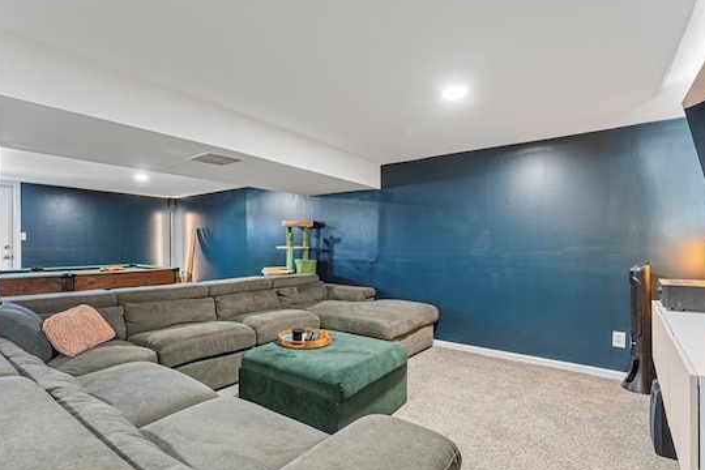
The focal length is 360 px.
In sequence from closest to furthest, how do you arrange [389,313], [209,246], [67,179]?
[389,313] → [67,179] → [209,246]

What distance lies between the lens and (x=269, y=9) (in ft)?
5.51

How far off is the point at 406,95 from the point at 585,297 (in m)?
2.51

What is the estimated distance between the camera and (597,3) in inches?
68.5

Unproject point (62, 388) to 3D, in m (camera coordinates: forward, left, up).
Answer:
(1.04, 0.90, -0.47)

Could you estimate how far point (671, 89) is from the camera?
263cm

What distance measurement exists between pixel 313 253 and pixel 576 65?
157 inches

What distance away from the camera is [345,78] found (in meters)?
2.39

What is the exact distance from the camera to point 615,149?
3387 millimetres

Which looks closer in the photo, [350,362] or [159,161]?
[350,362]

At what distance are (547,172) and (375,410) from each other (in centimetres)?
286

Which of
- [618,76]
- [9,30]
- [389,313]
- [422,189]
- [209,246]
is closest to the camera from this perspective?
[9,30]

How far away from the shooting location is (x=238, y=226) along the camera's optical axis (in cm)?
650

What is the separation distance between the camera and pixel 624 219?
3336mm

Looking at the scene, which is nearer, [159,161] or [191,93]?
[191,93]

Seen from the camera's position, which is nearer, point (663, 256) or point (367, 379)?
point (367, 379)

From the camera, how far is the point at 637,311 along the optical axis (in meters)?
2.87

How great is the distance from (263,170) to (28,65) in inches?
79.8

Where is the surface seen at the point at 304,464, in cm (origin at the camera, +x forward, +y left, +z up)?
(96, 13, -63)

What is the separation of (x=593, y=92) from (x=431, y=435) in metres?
2.64

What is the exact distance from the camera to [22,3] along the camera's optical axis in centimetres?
157

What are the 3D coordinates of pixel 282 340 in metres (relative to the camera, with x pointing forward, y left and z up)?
(2.63, 0.53, -0.78)

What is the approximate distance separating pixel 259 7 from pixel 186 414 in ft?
6.00
